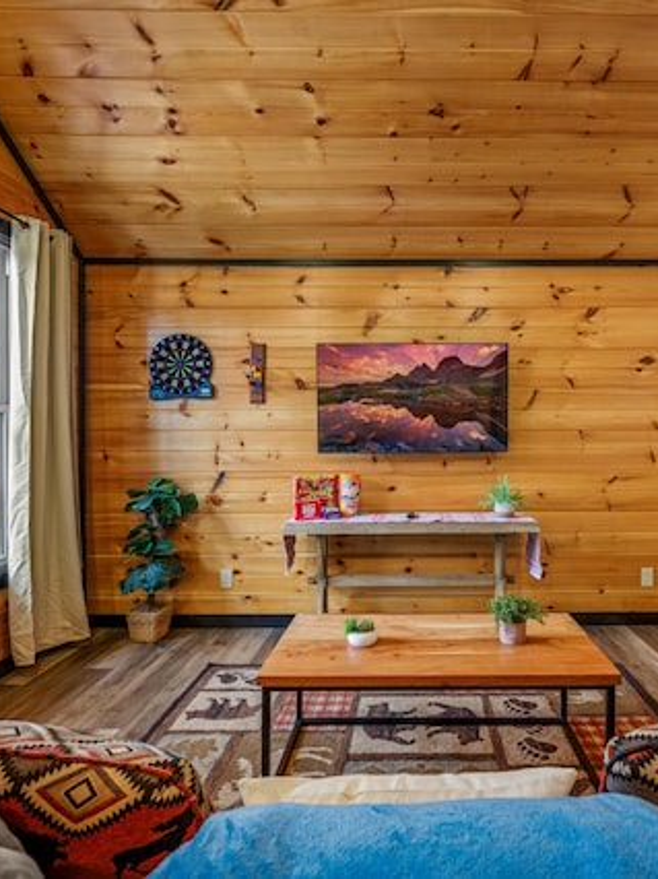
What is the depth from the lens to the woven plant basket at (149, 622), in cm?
380.7
